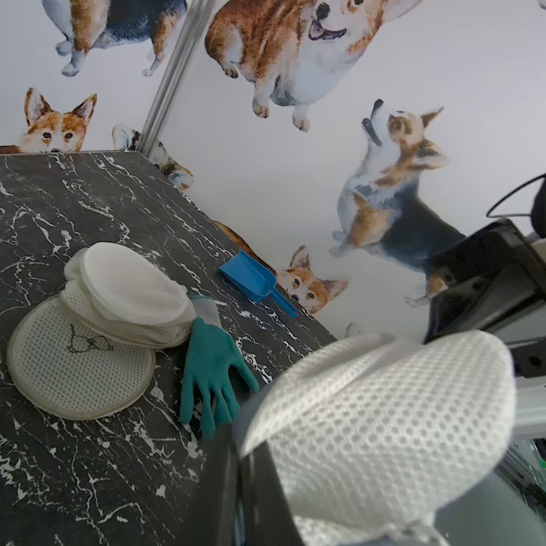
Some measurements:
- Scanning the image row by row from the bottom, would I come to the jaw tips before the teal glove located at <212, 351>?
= yes
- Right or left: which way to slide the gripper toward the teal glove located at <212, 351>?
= left
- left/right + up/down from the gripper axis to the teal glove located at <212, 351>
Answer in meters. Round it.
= left: 0.04; down: 0.23
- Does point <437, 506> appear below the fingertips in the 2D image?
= yes
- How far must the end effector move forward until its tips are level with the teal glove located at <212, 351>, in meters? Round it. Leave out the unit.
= 0.30
